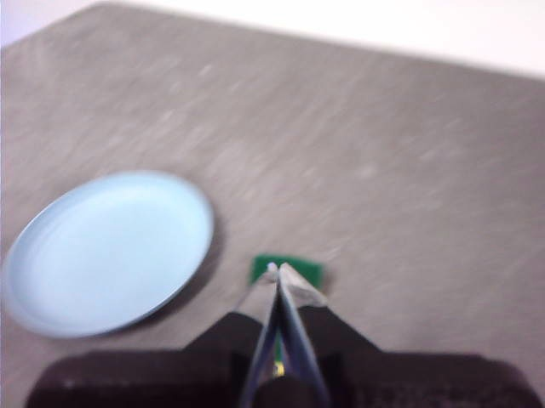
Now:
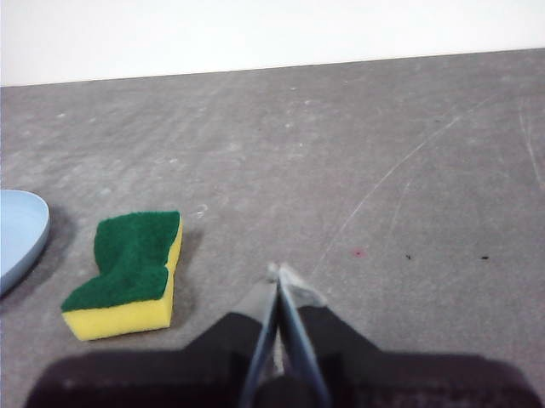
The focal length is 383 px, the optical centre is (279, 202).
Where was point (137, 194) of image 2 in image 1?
[277, 207]
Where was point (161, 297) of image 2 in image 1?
hidden
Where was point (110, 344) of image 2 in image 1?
hidden
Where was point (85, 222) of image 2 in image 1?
[232, 227]
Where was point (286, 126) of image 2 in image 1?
[428, 156]
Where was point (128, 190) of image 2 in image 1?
[268, 199]
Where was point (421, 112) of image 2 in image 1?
out of view
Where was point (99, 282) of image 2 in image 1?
hidden
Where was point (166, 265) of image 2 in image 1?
hidden
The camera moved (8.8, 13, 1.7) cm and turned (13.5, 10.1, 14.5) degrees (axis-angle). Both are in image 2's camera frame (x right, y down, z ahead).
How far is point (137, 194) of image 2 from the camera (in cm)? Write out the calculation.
Same point in image 1: (277, 207)
Lens distortion: small
Without the rotation = (277, 207) rotated by (-13.5, -10.1, -14.5) degrees = (221, 309)
Parallax in y = 309 − 194 = 115 px
Pixels from centre = 309 − 202 = 107 px
Depth = (focal length × move down − pixels from centre × move ahead) / parallax = (383 × 13 − 107 × 1.7) / 115 = (4979 − 181.9) / 115 = 4797.1 / 115 = 41.7 cm
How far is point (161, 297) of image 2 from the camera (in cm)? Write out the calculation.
Same point in image 1: hidden, so can't triangulate
Depth ≈ 23.9 cm
